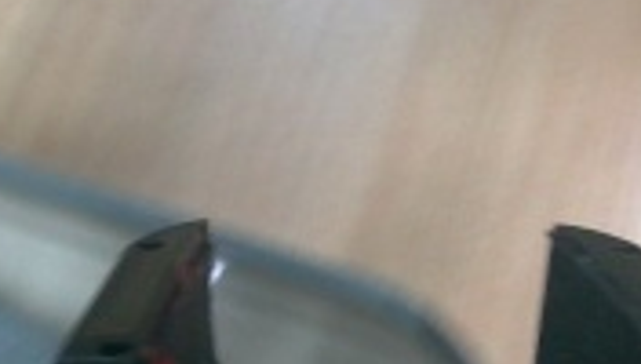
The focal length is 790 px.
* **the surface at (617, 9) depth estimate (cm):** 24.1
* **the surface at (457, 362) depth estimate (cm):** 14.4
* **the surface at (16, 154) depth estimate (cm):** 26.7
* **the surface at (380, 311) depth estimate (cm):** 15.1
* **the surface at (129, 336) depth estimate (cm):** 7.9
